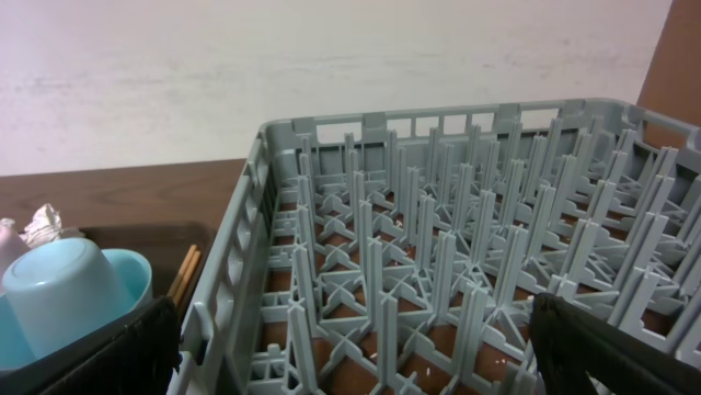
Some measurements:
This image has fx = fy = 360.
Prompt: how far forward along the gripper's axis is the brown tray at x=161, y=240 relative to the finger tips
Give it in metres. Just the number.
Response: 0.282

Prompt: Which way should I jog the tool to line it up with the brown tray, left or right?
Response: left

